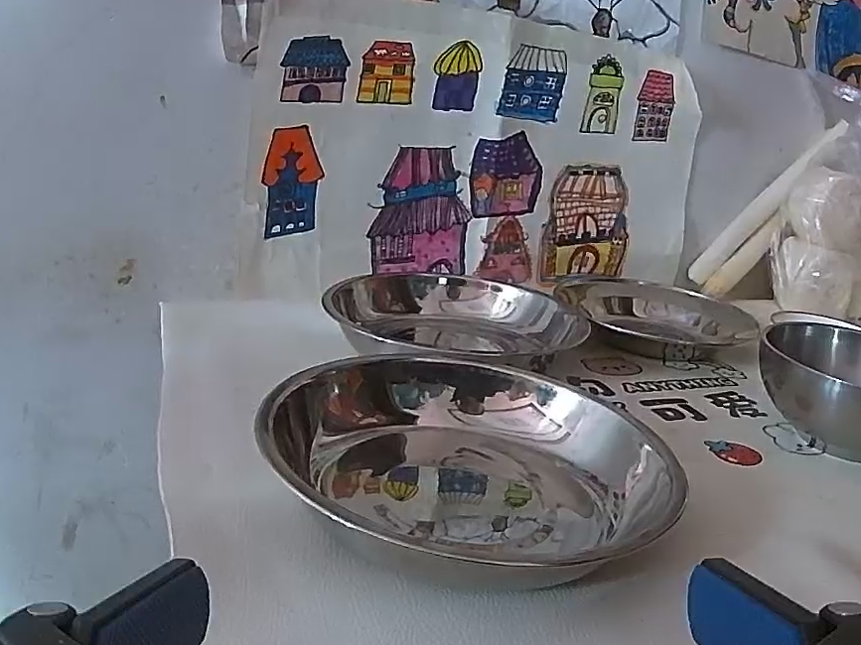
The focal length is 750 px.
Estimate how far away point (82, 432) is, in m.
0.515
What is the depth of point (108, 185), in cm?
45.9
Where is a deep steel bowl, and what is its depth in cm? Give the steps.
Pixel: (502, 323)
Edges: (322, 305), (591, 332)
Size in the image = sqrt((591 - 322)**2 + (332 - 305)**2) = 270 px
True size ~ 16.2 cm
Depth = focal length * true size / size in the image = 750 * 16.2 / 270 = 45.0 cm
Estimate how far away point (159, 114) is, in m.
0.454
